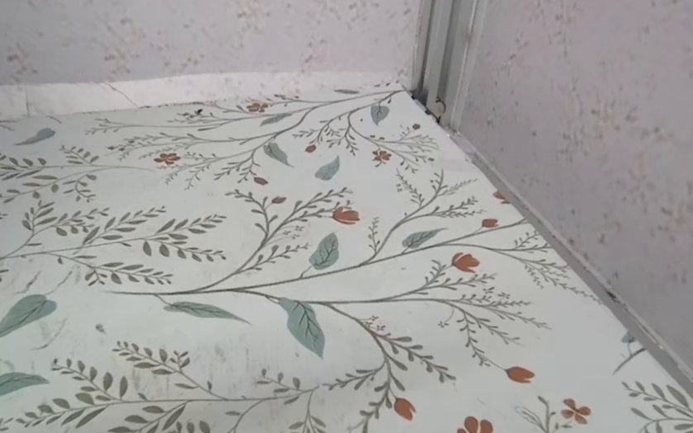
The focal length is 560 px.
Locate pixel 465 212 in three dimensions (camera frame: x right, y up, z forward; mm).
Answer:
(71, 0, 338)

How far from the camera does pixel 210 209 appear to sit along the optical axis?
0.327 meters

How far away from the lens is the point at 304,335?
0.252m

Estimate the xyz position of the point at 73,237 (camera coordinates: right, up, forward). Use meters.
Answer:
(-0.149, -0.012, 0.299)

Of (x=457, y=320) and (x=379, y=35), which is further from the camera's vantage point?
(x=379, y=35)

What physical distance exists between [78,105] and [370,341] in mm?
327

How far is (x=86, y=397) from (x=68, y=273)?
0.080 meters

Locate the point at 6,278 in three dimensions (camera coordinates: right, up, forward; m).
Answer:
(-0.168, -0.029, 0.269)

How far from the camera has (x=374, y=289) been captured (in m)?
0.280

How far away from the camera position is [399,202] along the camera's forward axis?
1.127 feet

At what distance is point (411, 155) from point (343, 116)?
69 mm

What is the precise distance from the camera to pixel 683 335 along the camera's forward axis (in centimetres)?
31.4

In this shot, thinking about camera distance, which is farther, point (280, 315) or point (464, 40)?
point (464, 40)

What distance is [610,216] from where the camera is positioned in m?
0.361

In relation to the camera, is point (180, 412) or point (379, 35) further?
point (379, 35)

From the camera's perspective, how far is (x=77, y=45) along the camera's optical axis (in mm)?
439

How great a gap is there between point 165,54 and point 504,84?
27.2cm

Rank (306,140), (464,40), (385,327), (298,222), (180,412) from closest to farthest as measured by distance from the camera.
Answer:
1. (180,412)
2. (385,327)
3. (298,222)
4. (306,140)
5. (464,40)

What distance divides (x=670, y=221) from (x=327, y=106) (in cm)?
24.8

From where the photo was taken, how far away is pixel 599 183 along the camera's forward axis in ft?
1.206

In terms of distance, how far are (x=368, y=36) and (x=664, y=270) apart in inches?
11.89

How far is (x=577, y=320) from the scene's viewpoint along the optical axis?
0.270 m

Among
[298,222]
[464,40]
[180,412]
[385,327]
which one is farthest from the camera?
[464,40]
